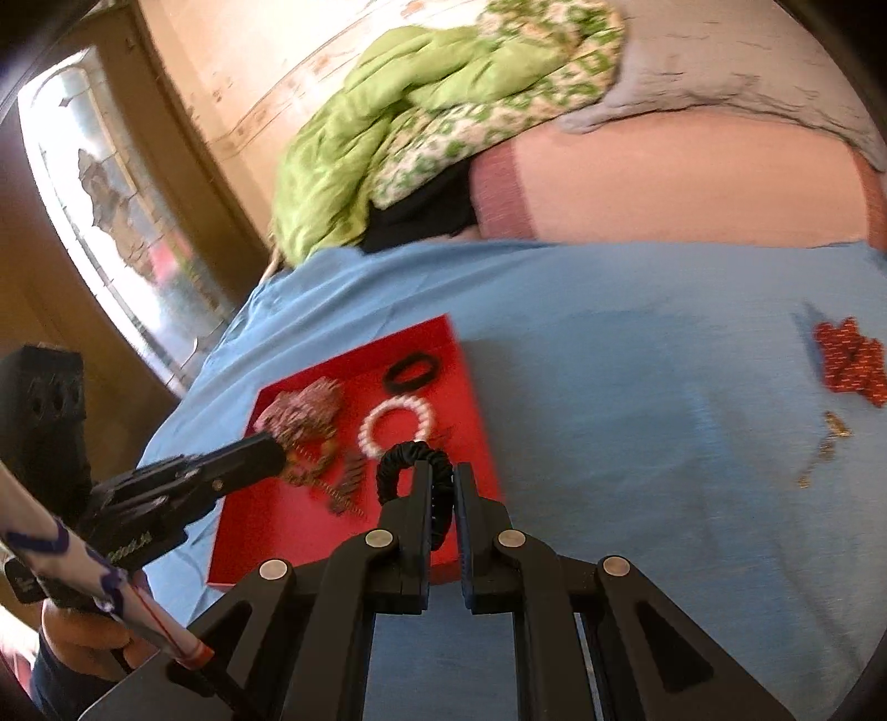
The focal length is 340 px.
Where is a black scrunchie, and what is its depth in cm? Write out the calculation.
Position in the image: (395, 386)
Edges: (385, 389), (436, 358)
Apparent size = sqrt((436 - 385)^2 + (389 - 358)^2) = 60 px
Actual size: about 5.7 cm
Depth = focal length * actual size / apparent size = 340 * 5.7 / 60 = 32.3 cm
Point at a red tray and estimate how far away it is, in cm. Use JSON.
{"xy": [272, 519], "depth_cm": 26.4}
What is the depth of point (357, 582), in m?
0.064
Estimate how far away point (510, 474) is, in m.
0.225
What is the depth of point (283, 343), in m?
0.494
